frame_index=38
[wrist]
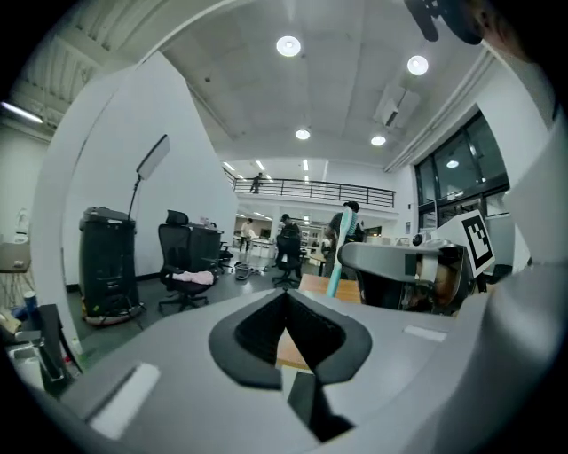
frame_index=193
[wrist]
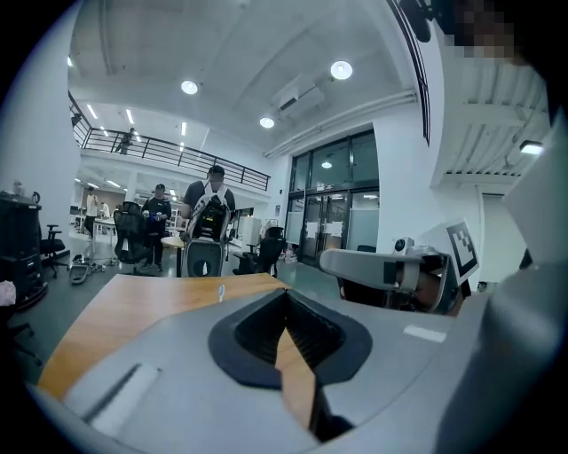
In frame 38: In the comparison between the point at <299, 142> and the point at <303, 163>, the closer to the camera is the point at <299, 142>.
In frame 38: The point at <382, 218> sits 16 ft from the camera.
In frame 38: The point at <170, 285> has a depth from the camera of 4 ft.
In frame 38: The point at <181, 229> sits 5 ft from the camera.
